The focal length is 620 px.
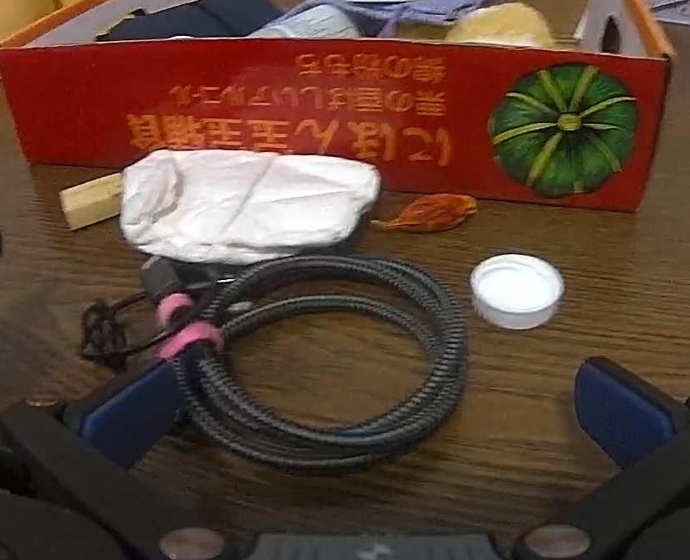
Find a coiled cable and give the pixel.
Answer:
[329,360]

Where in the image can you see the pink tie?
(183, 333)

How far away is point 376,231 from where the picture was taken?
24.8cm

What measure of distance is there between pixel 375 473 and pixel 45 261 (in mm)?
174

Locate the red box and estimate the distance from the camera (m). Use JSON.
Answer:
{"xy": [329, 105], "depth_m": 0.249}

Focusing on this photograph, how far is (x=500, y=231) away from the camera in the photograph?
24.4 centimetres

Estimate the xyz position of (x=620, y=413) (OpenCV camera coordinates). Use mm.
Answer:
(53, 27, 112)

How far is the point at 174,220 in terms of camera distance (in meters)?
0.229

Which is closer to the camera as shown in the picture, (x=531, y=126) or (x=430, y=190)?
(x=531, y=126)

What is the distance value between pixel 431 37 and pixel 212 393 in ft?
0.711

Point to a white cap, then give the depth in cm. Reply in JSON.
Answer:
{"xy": [518, 288], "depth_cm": 20.3}

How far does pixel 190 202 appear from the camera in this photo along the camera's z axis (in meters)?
0.236

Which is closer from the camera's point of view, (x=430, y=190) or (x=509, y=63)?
(x=509, y=63)

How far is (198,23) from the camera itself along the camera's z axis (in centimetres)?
34.2

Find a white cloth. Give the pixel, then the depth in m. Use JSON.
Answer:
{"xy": [246, 201], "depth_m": 0.232}

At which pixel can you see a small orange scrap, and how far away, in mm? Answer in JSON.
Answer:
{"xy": [430, 212], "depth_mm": 242}

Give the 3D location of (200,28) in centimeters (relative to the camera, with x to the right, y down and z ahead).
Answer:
(-8.7, -14.7, 34.0)

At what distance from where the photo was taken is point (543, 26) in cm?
28.3

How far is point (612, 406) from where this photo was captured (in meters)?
0.116

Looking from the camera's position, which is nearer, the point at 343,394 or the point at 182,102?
the point at 343,394

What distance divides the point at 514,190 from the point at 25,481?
0.219 metres

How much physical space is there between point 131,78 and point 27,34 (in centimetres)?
9.8

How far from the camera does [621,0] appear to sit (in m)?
0.295
